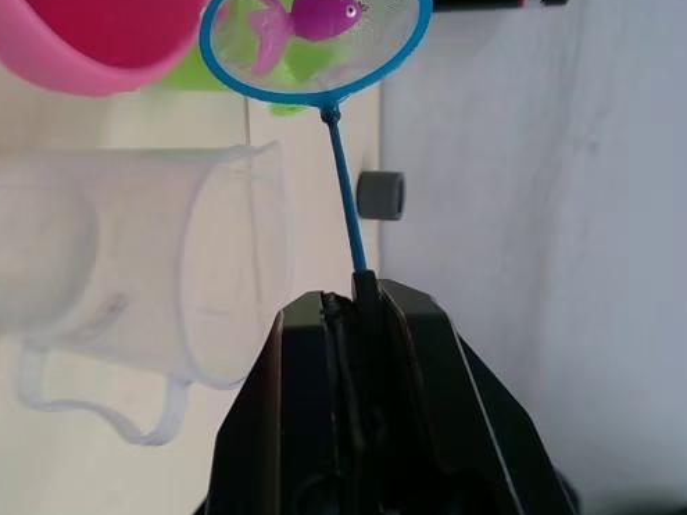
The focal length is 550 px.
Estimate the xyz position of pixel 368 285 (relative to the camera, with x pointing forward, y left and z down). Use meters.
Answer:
(0.087, -0.004, 0.004)

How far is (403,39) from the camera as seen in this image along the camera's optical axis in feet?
0.583

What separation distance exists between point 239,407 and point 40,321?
169 millimetres

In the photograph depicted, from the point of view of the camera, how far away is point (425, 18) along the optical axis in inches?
6.93

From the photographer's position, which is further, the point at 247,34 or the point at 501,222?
the point at 501,222

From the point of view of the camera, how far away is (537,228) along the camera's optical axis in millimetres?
770

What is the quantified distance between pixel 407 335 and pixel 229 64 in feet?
0.446

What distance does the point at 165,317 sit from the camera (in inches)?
7.14

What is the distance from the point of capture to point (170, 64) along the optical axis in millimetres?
178

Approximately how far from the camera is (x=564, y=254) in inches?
30.35

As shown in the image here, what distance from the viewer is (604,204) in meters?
0.730

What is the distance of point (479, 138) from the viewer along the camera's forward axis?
0.748 metres

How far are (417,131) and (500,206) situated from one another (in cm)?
15.7

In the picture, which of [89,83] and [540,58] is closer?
[89,83]

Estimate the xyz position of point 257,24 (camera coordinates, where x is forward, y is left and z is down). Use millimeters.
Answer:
(177, 28, -76)

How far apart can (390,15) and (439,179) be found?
0.623 metres

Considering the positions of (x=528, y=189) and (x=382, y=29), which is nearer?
(x=382, y=29)
